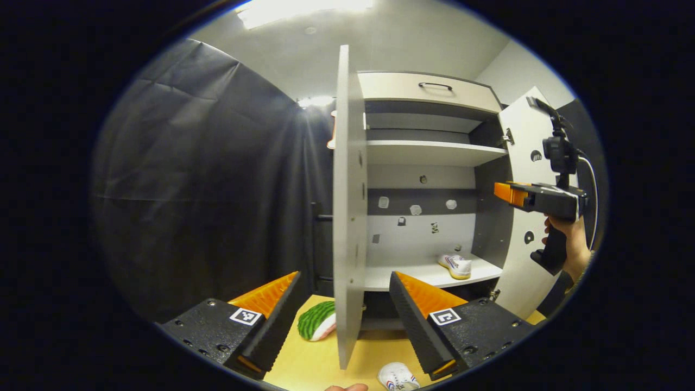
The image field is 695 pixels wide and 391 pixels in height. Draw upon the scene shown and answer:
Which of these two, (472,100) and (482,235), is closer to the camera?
(472,100)

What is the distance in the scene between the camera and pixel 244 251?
56.0 centimetres

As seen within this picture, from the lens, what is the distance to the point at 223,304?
0.061 metres

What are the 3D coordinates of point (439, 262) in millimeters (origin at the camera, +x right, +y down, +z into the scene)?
(357, 288, 570)

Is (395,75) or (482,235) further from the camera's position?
(482,235)

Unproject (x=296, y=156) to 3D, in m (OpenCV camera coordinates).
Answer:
(-0.308, -0.279, 0.961)

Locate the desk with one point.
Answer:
(310,364)

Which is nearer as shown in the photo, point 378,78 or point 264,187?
point 378,78

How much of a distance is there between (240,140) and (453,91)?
2.498ft

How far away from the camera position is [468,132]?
568 mm

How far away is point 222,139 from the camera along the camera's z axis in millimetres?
435

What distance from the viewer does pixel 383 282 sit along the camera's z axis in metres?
0.470

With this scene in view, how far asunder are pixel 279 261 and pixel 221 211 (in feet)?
1.564

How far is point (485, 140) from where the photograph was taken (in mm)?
467

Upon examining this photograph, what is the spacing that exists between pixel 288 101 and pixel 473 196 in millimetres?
1110

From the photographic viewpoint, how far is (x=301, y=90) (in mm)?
984

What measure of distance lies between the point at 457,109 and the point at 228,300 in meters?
1.079

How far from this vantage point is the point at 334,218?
178mm
